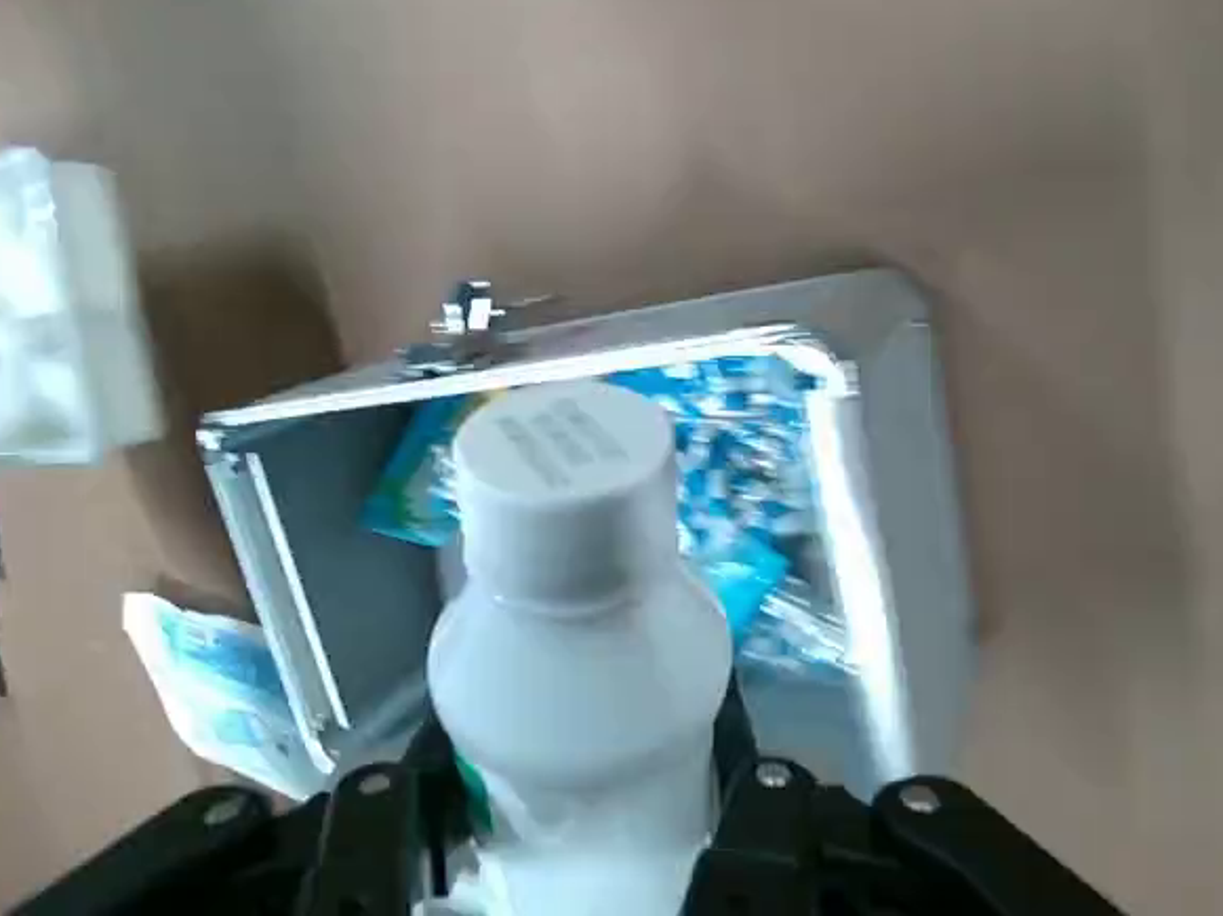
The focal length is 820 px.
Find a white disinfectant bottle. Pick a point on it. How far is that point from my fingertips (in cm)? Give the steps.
Where the fingertips would meet: at (600, 699), depth ≈ 15.6 cm
White disinfectant bottle: at (579, 622), depth ≈ 10.4 cm
Ahead = object depth - fingertip depth = 10.4 - 15.6 = -5.2 cm
Right of the fingertips ≈ 0.0 cm
Down from the fingertips ≈ -2.8 cm
Total distance = √(ahead² + right² + down²) = √((-5.2)² + 0.0² + (-2.8)²) = 5.9 cm
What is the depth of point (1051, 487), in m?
0.29
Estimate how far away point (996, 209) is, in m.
0.27
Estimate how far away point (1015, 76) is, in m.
0.26
